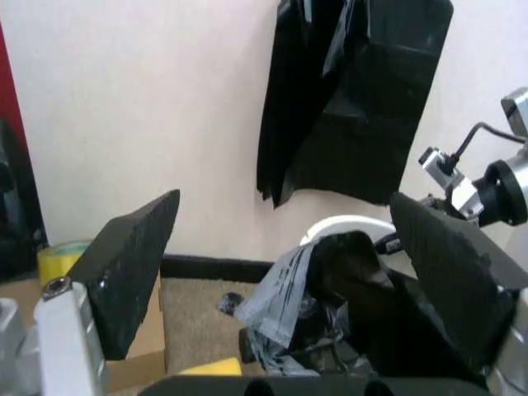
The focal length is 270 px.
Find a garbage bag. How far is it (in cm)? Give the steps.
Position in the image: (352, 70)
Endpoints: (267, 88), (421, 112)
Size in the image = sqrt((421 - 267)^2 + (112 - 88)^2) = 156 px
Real size: about 29.9 cm
Distance from the camera = focal length * real size / size in the image = 270 * 29.9 / 156 = 51.8 cm
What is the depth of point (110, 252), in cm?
8.0
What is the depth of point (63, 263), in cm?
48.4
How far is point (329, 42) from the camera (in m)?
0.440
